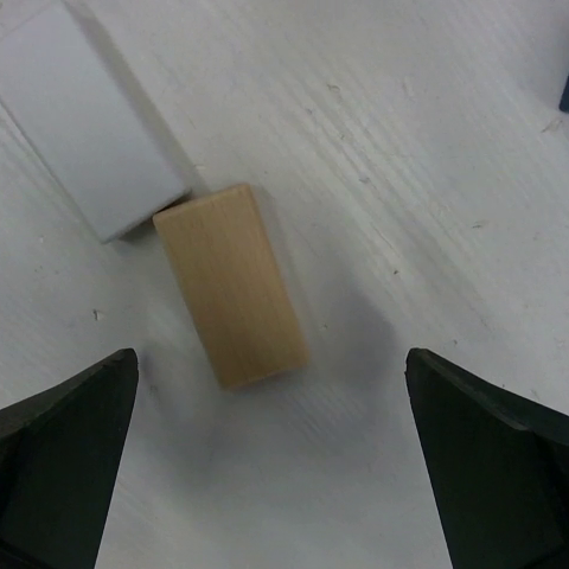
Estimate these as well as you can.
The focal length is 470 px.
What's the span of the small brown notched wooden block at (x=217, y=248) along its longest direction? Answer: That's around 5.7 centimetres.
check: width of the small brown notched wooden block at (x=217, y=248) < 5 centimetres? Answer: Yes.
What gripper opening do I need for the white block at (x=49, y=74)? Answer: Probably around 3.0 centimetres.
